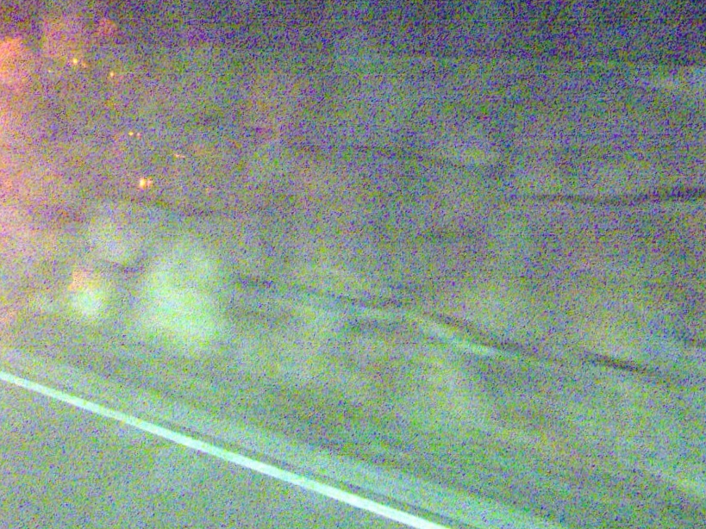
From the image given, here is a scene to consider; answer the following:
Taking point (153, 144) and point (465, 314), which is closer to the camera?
point (465, 314)

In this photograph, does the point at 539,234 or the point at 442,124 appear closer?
the point at 539,234

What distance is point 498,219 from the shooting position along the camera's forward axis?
5835 millimetres

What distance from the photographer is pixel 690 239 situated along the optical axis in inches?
200

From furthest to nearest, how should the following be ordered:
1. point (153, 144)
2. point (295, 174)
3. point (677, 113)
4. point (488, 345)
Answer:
1. point (153, 144)
2. point (295, 174)
3. point (488, 345)
4. point (677, 113)

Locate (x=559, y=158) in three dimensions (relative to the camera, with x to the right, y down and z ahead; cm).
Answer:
(137, -68, 556)

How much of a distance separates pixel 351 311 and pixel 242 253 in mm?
1090

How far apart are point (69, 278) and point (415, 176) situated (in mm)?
3506

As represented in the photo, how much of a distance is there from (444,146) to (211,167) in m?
2.08

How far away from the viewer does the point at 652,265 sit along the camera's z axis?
5.15 m

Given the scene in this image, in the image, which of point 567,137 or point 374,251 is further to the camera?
point 374,251

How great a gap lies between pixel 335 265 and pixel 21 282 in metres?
3.58

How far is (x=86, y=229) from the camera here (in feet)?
26.1

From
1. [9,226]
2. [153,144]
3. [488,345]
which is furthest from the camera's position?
[9,226]

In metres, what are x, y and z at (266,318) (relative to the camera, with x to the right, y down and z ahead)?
(-0.66, 0.40, 6.60)

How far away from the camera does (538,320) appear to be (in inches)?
216

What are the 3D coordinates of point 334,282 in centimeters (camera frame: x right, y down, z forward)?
(-14, 12, 632)

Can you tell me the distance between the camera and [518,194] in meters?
5.86

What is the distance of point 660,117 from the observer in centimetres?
527

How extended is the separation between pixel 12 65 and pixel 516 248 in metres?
5.80

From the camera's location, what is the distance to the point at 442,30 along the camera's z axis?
1026 centimetres

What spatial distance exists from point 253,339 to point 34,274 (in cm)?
269

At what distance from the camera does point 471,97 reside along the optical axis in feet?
19.5
